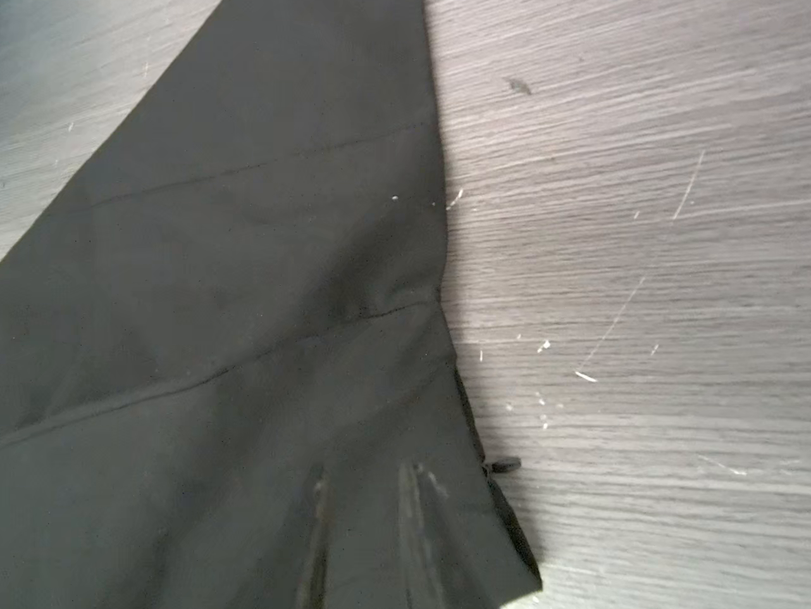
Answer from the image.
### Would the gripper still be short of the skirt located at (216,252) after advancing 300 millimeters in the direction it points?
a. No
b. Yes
a

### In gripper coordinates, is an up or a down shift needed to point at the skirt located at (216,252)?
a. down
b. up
a

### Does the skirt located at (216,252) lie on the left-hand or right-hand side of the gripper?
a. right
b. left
b

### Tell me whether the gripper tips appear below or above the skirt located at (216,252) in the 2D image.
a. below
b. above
a

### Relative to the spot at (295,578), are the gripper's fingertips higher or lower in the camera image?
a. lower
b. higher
b

